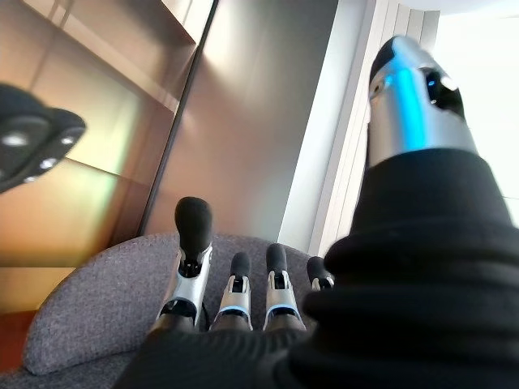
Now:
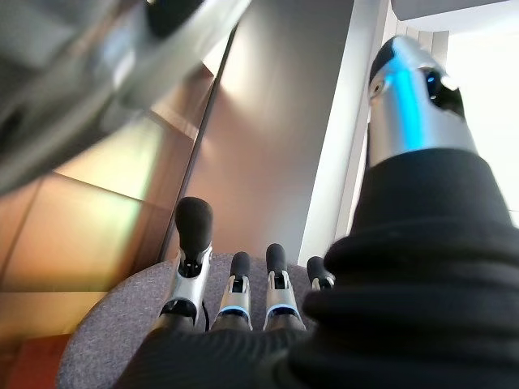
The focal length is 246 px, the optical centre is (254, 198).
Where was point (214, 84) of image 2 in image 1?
[196, 53]
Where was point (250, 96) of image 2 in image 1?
[234, 69]
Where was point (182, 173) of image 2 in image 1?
[162, 148]
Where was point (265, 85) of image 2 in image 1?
[250, 57]
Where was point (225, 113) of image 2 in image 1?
[208, 85]
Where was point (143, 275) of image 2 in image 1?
[115, 250]
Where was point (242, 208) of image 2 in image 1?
[223, 186]
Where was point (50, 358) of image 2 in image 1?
[24, 333]
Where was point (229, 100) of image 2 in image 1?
[211, 72]
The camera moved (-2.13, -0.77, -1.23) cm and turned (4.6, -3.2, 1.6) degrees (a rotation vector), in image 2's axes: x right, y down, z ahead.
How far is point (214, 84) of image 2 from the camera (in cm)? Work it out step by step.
In image 1: (196, 53)
Lens distortion: small
Without the rotation = (196, 53) rotated by (-4.6, 3.2, -1.6) degrees = (209, 81)
Disparity in x = 209 − 214 = -5 px, too small to triangulate
Depth by eye ≈ 129.7 cm
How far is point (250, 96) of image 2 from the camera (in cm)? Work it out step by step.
In image 1: (234, 69)
Lens distortion: small
Without the rotation = (234, 69) rotated by (-4.6, 3.2, -1.6) degrees = (245, 94)
Disparity in x = 245 − 250 = -5 px, too small to triangulate
Depth by eye ≈ 116.6 cm
